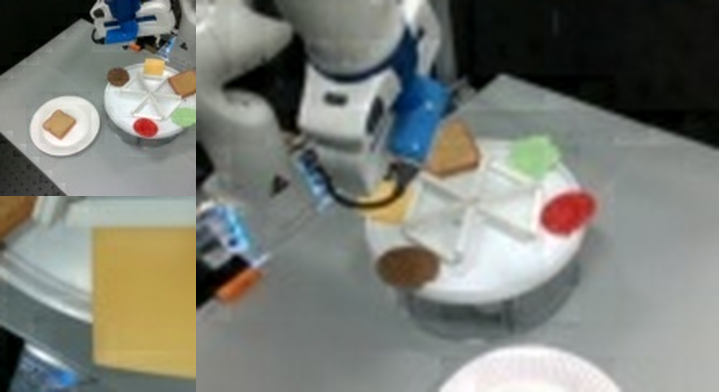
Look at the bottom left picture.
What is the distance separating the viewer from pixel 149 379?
1.165ft

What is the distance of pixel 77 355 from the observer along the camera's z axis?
37.1cm

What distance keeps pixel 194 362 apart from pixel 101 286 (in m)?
0.050

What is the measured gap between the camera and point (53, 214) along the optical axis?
0.682 ft

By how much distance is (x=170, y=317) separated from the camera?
216 mm

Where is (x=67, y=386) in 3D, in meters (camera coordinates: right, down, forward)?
(-0.031, 0.093, 0.527)

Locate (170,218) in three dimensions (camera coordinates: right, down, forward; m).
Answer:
(0.028, -0.029, 0.200)

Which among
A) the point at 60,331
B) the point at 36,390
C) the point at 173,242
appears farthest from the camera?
the point at 36,390

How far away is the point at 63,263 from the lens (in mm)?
239

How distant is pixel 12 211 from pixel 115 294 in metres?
0.056

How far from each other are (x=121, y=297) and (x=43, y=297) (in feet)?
0.135

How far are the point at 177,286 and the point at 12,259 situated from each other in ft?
0.271

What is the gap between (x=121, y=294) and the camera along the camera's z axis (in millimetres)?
222

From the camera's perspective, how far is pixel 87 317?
0.777 ft

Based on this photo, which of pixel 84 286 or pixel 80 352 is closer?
pixel 84 286

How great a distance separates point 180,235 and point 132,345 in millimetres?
53

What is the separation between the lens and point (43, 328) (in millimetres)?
373

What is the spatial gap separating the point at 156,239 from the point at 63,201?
0.133 feet

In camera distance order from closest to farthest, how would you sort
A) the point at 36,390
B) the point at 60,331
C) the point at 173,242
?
1. the point at 173,242
2. the point at 60,331
3. the point at 36,390

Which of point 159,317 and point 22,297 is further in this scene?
point 22,297

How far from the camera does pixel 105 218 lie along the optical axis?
0.693 feet

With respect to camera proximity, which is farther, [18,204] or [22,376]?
[22,376]

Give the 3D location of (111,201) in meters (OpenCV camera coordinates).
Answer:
(0.006, -0.038, 0.211)
